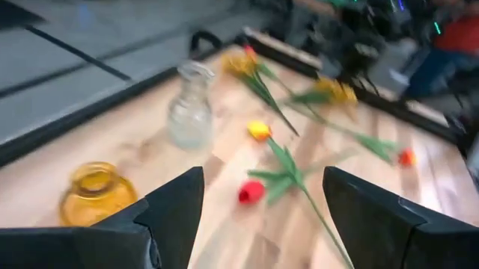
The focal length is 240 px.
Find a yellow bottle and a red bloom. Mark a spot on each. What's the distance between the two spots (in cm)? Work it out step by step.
Yellow bottle: pixel (100, 193), depth ≈ 19.1 cm
Red bloom: pixel (251, 190), depth ≈ 34.1 cm
Gap in the image plane ≈ 13.0 cm
Depth gap = 34.1 − 19.1 = 15.0 cm
Straight-line distance = √(gap in the image plane² + depth gap²) = √(13.0² + 15.0²) = 19.8 cm
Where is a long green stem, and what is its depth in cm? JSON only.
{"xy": [303, 187], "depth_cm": 41.2}
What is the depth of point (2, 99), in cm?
146.8
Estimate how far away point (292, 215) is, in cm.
37.1
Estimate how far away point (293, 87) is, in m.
0.68
